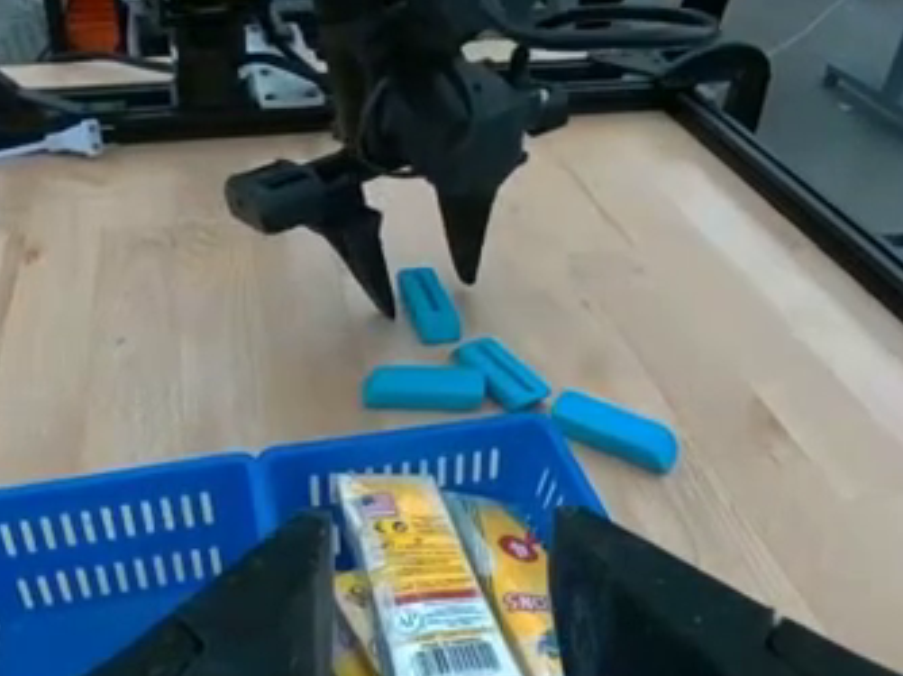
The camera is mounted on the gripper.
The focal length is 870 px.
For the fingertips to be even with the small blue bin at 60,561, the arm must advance 18.4 centimetres.
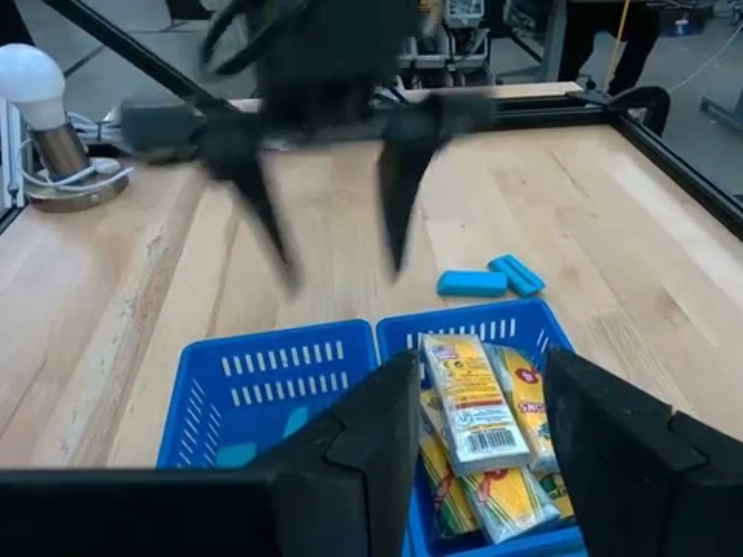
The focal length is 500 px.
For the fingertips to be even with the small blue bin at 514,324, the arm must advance 21.0 centimetres.
